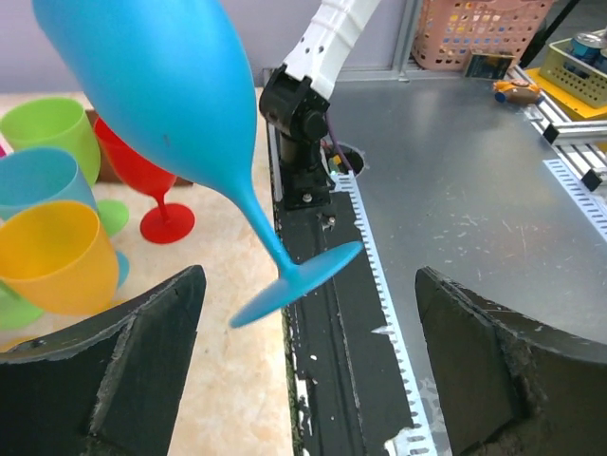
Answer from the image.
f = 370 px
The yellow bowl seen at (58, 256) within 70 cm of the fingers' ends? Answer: yes
